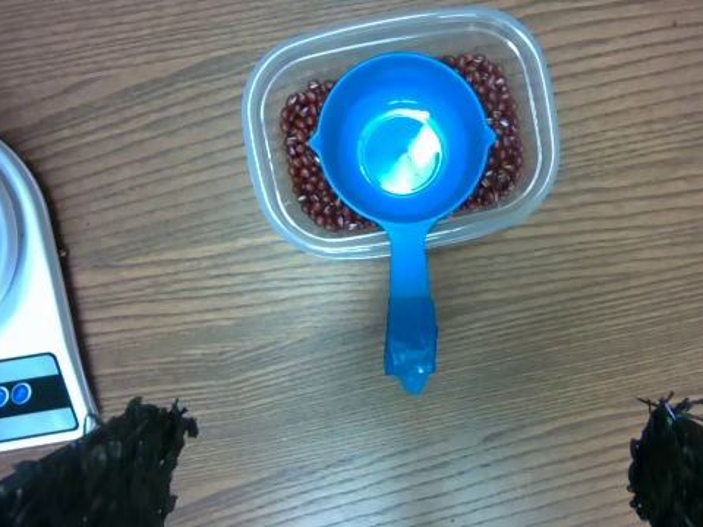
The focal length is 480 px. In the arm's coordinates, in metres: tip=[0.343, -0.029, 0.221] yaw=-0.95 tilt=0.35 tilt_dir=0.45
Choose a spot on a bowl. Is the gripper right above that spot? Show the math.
Bowl: pixel (465, 30)
Where the gripper would land: (396, 305)
Gap right in the picture ≈ 0.035 m
Gap up in the picture ≈ 0.141 m
Picture right, in the arm's axes = (cos(yaw), sin(yaw)) = (cos(-0.95), sin(-0.95)) = (0.582, -0.813)
Picture up, in the arm's axes = (-sin(yaw), cos(yaw)) = (0.813, 0.582)
Move = gap right × picture right + gap up × picture up = 0.035 × (0.582, -0.813) + 0.141 × (0.813, 0.582) = (0.135, 0.054) m
Target = tip + move = (0.343, -0.029) + (0.135, 0.054) = (0.478, 0.025) m
Length of the move = √(0.135² + 0.054²) = 0.145 m
Lined up (within 0.02 m)? 0.145 ≥ 0.02, so no
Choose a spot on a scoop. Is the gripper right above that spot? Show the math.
Scoop: pixel (403, 139)
Where the gripper would land: (396, 305)
Gap right in the picture ≈ 0.004 m
Gap up in the picture ≈ 0.090 m
Picture right, in the arm's axes = (cos(yaw), sin(yaw)) = (cos(-0.95), sin(-0.95)) = (0.582, -0.813)
Picture up, in the arm's axes = (-sin(yaw), cos(yaw)) = (0.813, 0.582)
Move = gap right × picture right + gap up × picture up = 0.004 × (0.582, -0.813) + 0.090 × (0.813, 0.582) = (0.075, 0.049) m
Target = tip + move = (0.343, -0.029) + (0.075, 0.049) = (0.418, 0.020) m
Length of the move = √(0.075² + 0.049²) = 0.090 m
Lined up (within 0.02 m)? 0.090 ≥ 0.02, so no
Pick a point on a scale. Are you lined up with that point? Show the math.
Scale: pixel (22, 404)
Where the gripper would land: (396, 305)
Gap right in the picture ≈ -0.238 m
Gap up in the picture ≈ -0.075 m
Picture right, in the arm's axes = (cos(yaw), sin(yaw)) = (cos(-0.95), sin(-0.95)) = (0.582, -0.813)
Picture up, in the arm's axes = (-sin(yaw), cos(yaw)) = (0.813, 0.582)
Move = gap right × picture right + gap up × picture up = -0.238 × (0.582, -0.813) + (-0.075) × (0.813, 0.582) = (-0.199, 0.150) m
Target = tip + move = (0.343, -0.029) + (-0.199, 0.150) = (0.144, 0.121) m
Length of the move = √((-0.199)² + 0.150²) = 0.249 m
Lined up (within 0.02 m)? 0.249 ≥ 0.02, so no
